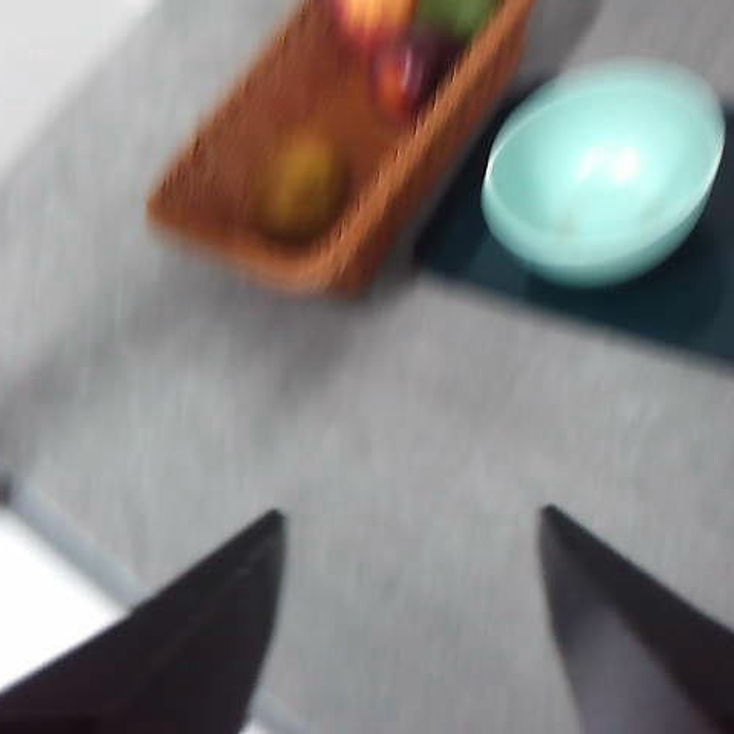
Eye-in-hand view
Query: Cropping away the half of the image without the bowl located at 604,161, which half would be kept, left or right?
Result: right
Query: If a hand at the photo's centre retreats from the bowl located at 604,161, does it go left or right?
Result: left
